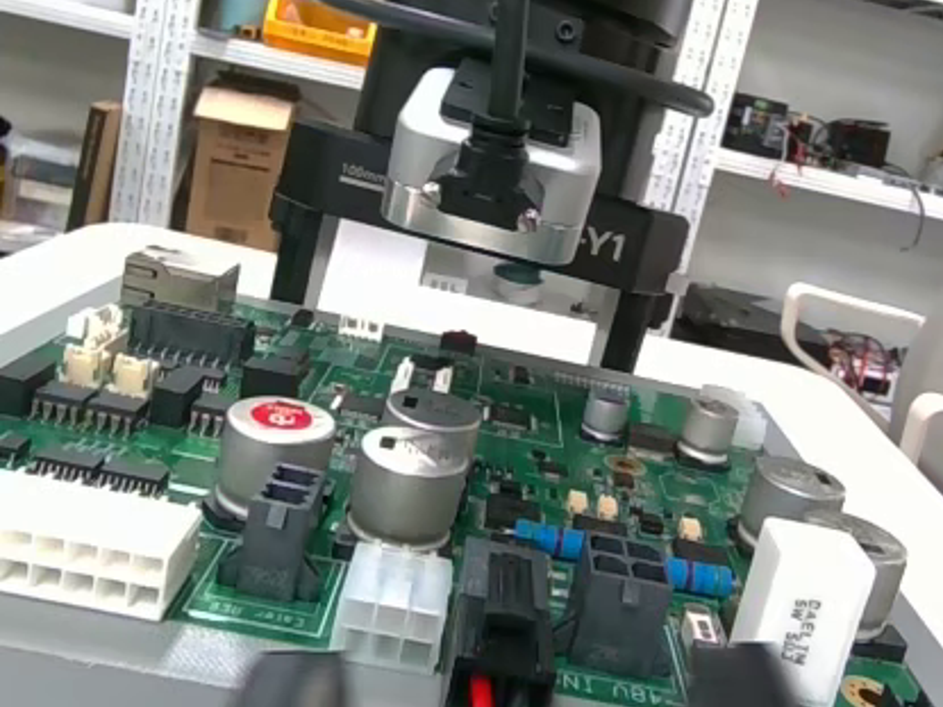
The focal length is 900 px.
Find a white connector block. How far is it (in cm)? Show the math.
Location: (94, 551)
Edges: (80, 608), (102, 492)
Size in pixels = sqrt((102 - 80)^2 + (608 - 492)^2) = 118 px
Real size: about 1.6 cm
Depth = focal length * real size / size in pixels = 900 * 1.6 / 118 = 12.2 cm
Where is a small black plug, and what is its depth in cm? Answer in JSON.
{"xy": [501, 642], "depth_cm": 11.4}
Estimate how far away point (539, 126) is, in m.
0.188
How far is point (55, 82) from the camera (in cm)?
257.2
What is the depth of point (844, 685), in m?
0.144
